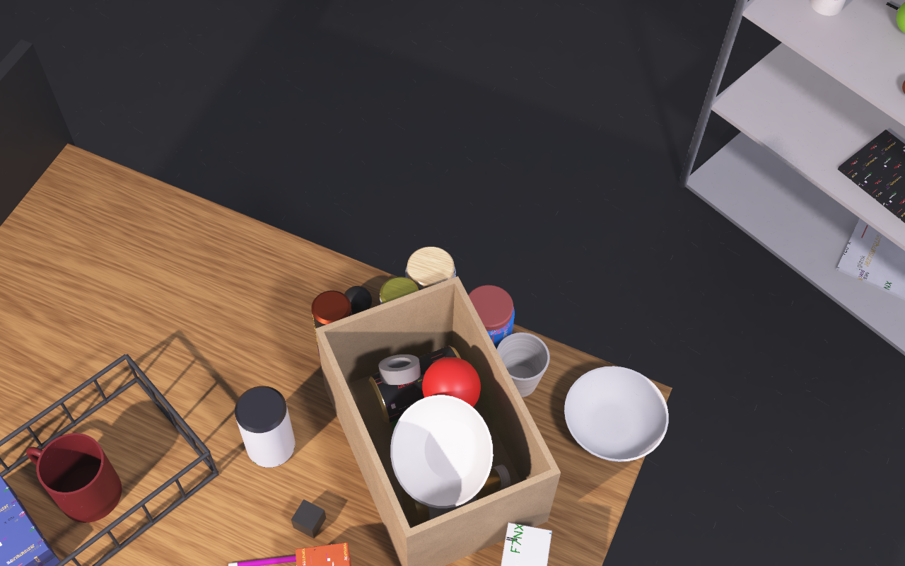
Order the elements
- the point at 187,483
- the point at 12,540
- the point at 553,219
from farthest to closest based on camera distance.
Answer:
1. the point at 553,219
2. the point at 187,483
3. the point at 12,540

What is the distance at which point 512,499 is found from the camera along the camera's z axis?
1.368m

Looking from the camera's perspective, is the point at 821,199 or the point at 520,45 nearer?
the point at 821,199

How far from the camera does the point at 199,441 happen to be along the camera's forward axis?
4.831 ft

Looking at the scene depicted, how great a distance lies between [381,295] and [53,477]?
48.7 centimetres

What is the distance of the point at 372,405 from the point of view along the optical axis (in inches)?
62.40

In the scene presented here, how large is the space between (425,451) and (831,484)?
1139mm

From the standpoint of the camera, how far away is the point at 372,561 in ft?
4.834

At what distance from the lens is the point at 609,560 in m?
2.164

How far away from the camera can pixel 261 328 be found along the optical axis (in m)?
1.648

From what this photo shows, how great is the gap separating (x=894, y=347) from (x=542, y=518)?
1.251 metres

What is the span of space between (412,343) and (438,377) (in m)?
0.162

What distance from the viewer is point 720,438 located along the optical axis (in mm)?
2301

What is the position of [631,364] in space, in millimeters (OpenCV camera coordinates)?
(375, 171, 2384)

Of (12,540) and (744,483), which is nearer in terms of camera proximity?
(12,540)

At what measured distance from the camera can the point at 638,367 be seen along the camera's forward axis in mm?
2380

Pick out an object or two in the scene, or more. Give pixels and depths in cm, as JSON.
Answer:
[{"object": "mug", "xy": [74, 472], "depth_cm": 152.3}, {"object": "can", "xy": [265, 426], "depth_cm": 143.6}]

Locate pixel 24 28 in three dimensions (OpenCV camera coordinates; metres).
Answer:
(-1.066, -0.633, 2.837)
